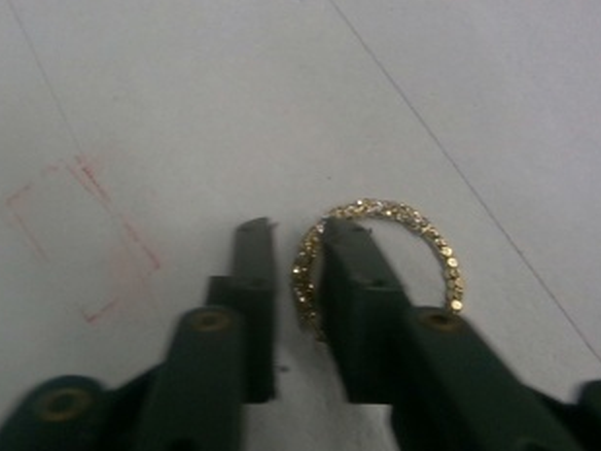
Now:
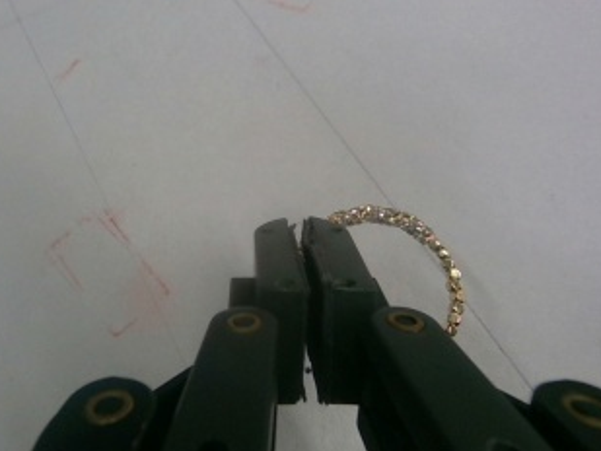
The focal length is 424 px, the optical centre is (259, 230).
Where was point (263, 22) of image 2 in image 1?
out of view
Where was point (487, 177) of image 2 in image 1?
[571, 125]
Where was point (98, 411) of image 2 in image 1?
on the gripper
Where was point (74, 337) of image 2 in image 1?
[37, 320]
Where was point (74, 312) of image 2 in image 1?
[37, 288]
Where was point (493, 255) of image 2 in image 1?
[577, 225]
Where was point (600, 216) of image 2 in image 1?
out of view
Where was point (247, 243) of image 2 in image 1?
[261, 204]
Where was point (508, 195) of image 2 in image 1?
[598, 148]
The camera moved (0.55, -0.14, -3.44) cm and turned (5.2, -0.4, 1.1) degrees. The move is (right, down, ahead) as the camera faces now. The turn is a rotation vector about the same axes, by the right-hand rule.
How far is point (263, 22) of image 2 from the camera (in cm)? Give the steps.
Same point in image 1: out of view, so can't triangulate
Depth by eye: about 18.8 cm
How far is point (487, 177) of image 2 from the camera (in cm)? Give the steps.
Same point in image 1: (571, 125)
Lens distortion: small
Corrected for the turn = (571, 125) rotated by (-5.2, 0.4, -1.1) degrees = (568, 159)
Disparity in x = 568 - 487 = 81 px
Pixels from centre = 568 - 259 = 309 px
Depth = (focal length * move right - pixels from centre * move ahead) / disparity = (424 * 0.55 - 309 * (-3.44)) / 81 = (233.2 - (-1062.96)) / 81 = 1296.16 / 81 = 16.0 cm
